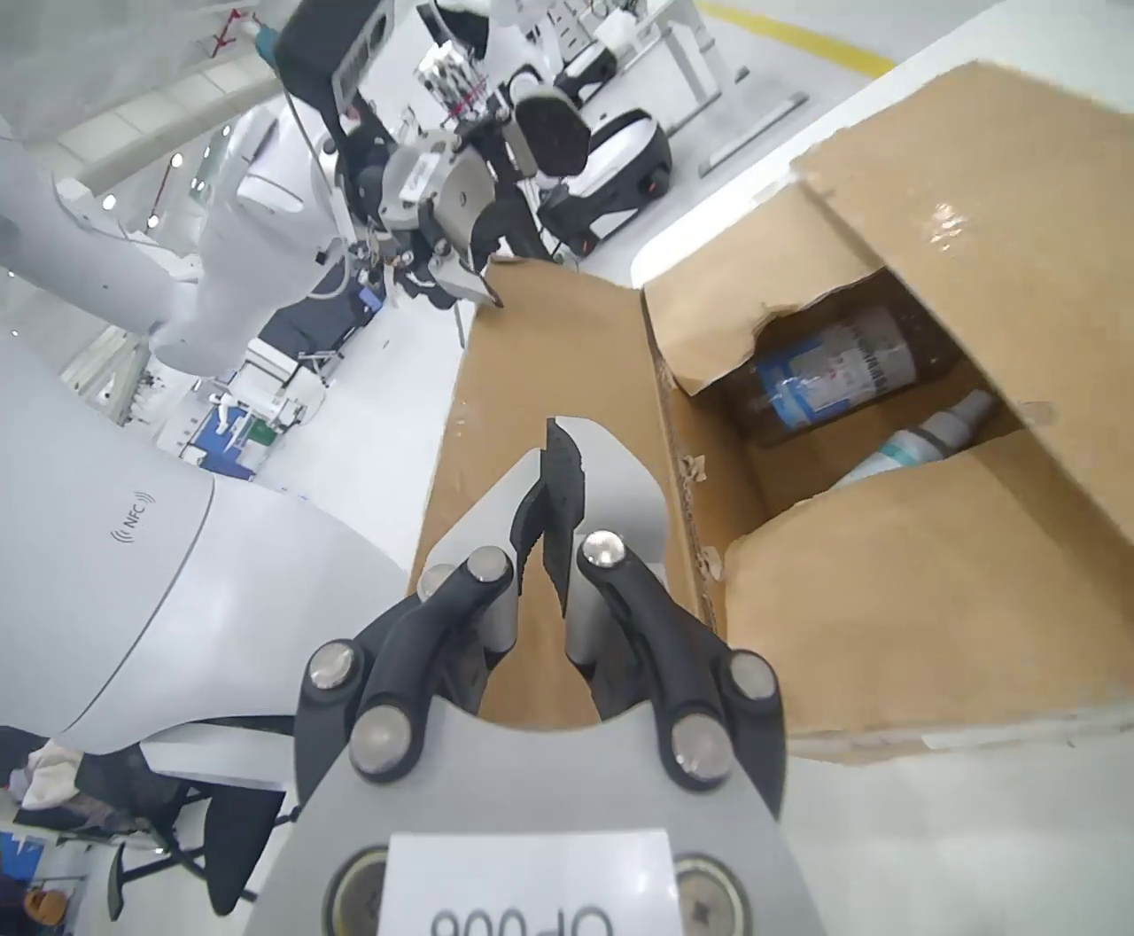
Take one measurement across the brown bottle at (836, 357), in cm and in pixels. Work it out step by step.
Real size ~ 6.1 cm
Edges: (824, 328), (857, 407)
Size in the image = sqrt((857 - 824)**2 + (407 - 328)**2) = 86 px
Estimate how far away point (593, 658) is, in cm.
8.6
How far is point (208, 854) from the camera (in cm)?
96.3
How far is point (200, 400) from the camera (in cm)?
377.1
